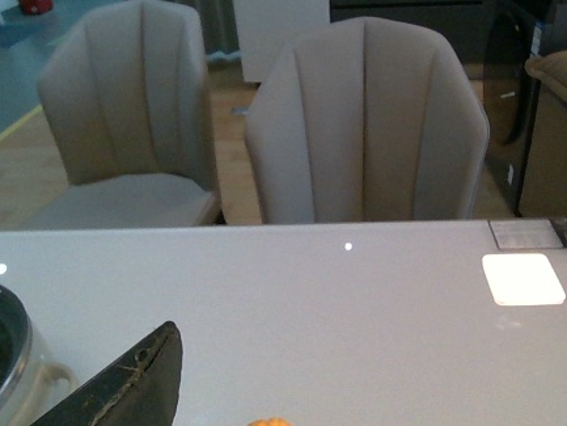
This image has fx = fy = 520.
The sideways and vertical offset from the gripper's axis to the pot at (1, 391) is 0.247 m left and 0.203 m down.
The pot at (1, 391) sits 0.363 m from the gripper's fingertips.
